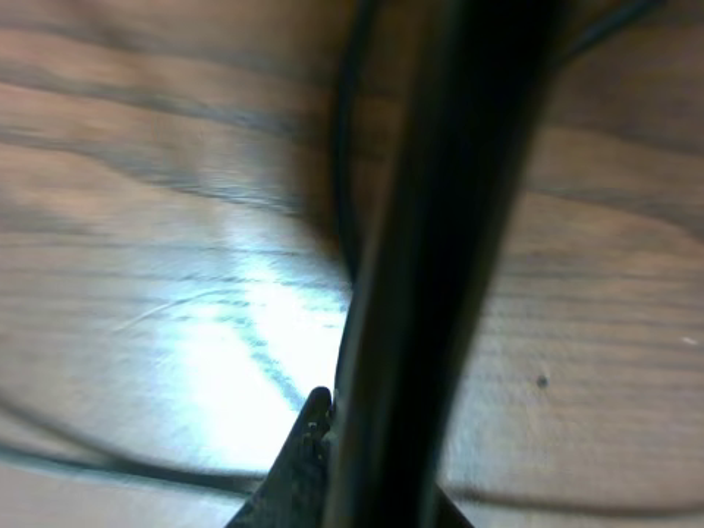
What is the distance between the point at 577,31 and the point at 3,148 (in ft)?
0.426

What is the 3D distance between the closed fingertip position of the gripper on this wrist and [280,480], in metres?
0.030

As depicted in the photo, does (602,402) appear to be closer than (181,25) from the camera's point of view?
No

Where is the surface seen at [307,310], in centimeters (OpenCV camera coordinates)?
(-1.1, 1.2, 12.0)

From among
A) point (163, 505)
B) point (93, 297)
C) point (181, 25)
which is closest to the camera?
point (181, 25)

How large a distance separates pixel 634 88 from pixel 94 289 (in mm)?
134

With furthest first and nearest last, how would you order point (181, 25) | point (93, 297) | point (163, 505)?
point (163, 505), point (93, 297), point (181, 25)

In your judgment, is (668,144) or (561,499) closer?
(668,144)

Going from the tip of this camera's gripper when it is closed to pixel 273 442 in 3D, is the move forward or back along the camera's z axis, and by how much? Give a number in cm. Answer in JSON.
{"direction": "forward", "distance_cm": 3.9}

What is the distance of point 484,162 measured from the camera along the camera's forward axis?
0.353 ft

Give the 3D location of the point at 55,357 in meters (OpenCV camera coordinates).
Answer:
(-0.081, 0.025, 0.126)

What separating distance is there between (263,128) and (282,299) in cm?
4.2

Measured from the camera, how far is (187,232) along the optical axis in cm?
11.4

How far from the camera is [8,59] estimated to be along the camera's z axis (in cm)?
10.1

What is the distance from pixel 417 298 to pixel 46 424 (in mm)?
113

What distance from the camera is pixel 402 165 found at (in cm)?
10.8

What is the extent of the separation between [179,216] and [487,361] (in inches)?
3.35

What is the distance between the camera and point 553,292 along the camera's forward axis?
0.117 m

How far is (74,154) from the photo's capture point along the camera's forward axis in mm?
108

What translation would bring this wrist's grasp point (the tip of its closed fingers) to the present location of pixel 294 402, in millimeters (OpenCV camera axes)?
(-12, 3, 34)

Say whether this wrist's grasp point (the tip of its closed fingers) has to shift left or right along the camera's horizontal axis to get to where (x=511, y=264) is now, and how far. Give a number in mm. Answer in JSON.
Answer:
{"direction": "right", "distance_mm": 42}

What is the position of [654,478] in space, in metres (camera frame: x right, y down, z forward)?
(0.084, 0.060, 0.135)

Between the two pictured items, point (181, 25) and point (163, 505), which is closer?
point (181, 25)

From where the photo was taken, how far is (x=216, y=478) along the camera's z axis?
13.9 cm

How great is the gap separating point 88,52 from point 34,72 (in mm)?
14

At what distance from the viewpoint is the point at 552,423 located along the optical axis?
5.10 inches

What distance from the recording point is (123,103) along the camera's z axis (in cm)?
10.4
